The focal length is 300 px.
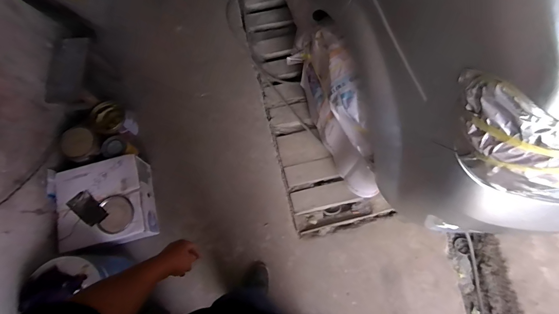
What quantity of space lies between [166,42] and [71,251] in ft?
3.260

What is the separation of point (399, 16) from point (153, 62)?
3.841 ft

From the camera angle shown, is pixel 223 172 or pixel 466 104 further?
pixel 223 172

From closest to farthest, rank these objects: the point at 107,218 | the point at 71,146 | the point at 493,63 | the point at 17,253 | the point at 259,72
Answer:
the point at 493,63 < the point at 17,253 < the point at 107,218 < the point at 71,146 < the point at 259,72

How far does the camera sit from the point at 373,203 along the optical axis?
55.06 inches

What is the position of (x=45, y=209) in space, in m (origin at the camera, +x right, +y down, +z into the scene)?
(-0.891, 0.198, 1.150)

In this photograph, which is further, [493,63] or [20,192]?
[20,192]

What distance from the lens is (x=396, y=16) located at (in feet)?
2.144

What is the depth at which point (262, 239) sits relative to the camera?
1.343 metres

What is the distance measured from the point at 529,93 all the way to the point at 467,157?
16.7 centimetres

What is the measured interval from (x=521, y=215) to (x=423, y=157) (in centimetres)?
24.5

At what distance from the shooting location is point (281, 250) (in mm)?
1329

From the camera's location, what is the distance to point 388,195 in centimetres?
95.0

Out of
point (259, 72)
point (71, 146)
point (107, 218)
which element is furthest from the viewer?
point (259, 72)

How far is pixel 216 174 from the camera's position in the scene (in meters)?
1.433

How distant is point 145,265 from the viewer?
1.812 ft

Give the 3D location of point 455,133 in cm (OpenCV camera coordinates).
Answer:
(33.9, -4.6, 58.1)

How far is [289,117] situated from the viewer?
1.511 meters

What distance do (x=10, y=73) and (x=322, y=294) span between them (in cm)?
146.8

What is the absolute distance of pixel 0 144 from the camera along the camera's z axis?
1015mm

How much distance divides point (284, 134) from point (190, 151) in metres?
0.461

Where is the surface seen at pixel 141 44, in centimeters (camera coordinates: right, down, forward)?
(-64.5, -52.3, 140.9)

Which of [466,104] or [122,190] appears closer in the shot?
[466,104]
